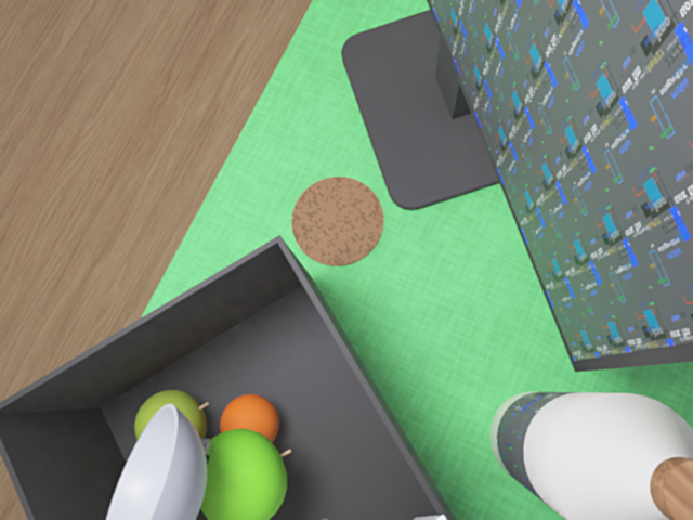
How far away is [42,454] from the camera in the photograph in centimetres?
46.9

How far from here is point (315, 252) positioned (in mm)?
615

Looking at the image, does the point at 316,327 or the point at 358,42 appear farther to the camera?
the point at 358,42

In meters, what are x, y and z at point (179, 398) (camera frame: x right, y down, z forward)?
(-0.157, 0.129, 0.545)

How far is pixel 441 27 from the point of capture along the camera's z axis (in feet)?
1.69

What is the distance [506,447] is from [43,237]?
146.5 centimetres

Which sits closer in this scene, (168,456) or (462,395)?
(168,456)

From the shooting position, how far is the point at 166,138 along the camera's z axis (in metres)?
1.61

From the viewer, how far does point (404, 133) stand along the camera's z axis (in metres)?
0.63

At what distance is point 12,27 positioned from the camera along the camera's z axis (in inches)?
68.05

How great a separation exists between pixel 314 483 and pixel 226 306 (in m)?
0.20

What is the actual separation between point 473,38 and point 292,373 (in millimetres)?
354

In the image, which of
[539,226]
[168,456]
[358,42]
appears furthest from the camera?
[358,42]

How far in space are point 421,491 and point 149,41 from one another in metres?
1.55

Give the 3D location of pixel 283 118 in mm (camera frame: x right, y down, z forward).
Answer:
(-72, -160, 656)

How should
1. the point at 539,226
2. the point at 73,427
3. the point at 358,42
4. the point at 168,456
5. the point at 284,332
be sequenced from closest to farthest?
the point at 539,226 < the point at 168,456 < the point at 73,427 < the point at 284,332 < the point at 358,42

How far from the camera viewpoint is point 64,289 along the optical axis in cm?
153.7

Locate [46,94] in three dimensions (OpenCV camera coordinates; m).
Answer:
(-0.863, -0.474, 1.669)

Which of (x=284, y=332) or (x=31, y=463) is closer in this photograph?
(x=31, y=463)

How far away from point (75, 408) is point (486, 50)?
48.1 centimetres

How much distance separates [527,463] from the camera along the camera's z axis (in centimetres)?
40.2

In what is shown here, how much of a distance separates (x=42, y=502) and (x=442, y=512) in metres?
0.30

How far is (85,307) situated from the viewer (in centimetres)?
152.2
